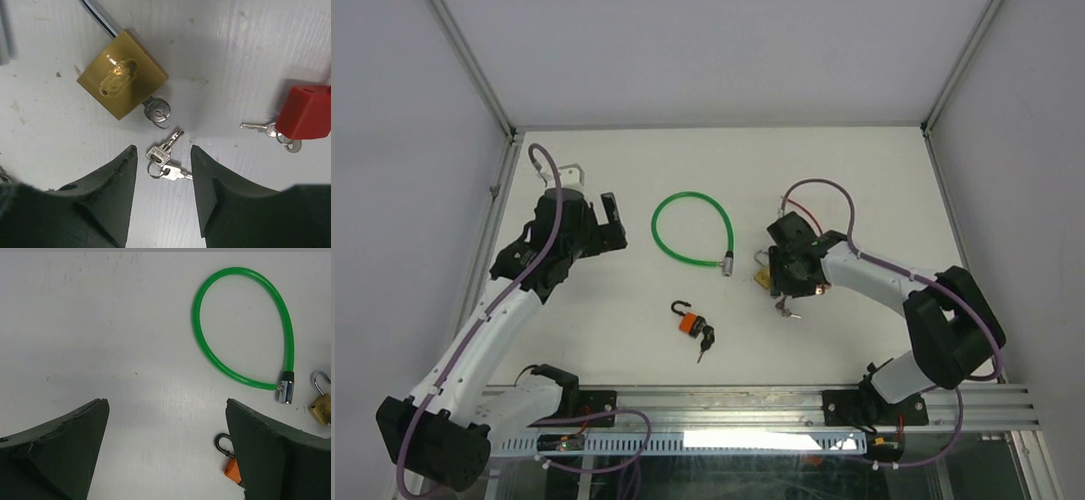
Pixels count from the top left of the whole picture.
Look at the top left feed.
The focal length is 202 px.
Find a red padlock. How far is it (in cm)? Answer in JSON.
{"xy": [305, 112], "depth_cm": 12.0}
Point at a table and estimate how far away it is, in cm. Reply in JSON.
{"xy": [233, 51], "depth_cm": 12.7}
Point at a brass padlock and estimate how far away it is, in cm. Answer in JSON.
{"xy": [122, 73], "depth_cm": 12.4}
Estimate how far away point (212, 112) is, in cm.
15.0
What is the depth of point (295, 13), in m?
0.114
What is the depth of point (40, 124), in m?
0.171
